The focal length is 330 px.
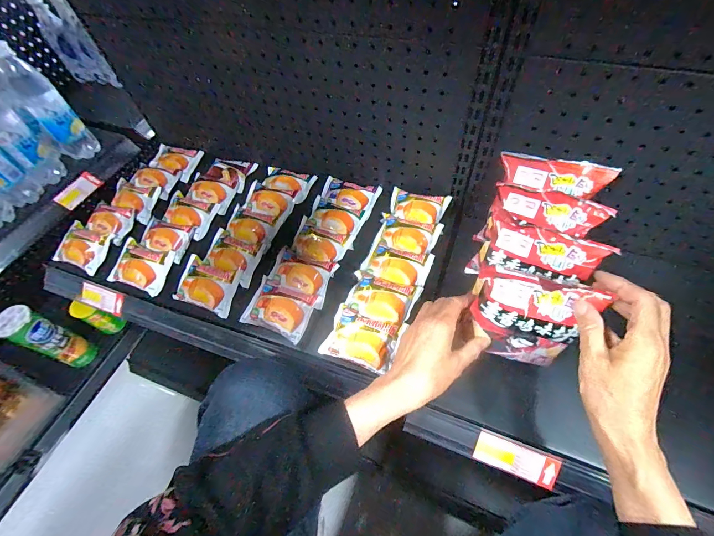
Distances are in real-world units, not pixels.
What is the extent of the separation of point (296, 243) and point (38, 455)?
758 millimetres

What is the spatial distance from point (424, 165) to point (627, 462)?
0.45m

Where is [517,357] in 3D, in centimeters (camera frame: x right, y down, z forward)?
(19.8, 11.0, 40.9)

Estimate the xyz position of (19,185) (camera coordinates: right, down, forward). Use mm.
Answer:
(-645, -157, 633)

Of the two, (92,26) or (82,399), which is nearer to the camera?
(92,26)

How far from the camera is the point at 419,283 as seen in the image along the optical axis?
19.97 inches

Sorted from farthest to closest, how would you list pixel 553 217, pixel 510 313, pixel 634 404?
pixel 553 217 → pixel 510 313 → pixel 634 404

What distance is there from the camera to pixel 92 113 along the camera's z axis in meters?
0.69

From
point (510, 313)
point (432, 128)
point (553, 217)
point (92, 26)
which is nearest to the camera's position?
point (510, 313)

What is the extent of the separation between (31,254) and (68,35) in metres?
0.58

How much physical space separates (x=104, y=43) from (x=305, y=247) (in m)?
0.52

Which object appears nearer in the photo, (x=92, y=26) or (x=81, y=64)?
(x=92, y=26)

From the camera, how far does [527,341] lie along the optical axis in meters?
0.38

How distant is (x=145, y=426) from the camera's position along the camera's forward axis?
0.88 metres

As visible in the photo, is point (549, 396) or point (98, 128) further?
point (98, 128)

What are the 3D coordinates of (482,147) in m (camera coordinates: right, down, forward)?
(0.186, -0.179, 0.493)

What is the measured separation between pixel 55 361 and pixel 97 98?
1.894 feet

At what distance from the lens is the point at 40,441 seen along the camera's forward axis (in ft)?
2.35

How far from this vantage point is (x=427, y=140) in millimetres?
520

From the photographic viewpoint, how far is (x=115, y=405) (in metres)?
0.83

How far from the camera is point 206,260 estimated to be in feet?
1.82

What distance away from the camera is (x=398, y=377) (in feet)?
1.17

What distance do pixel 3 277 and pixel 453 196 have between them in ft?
2.77
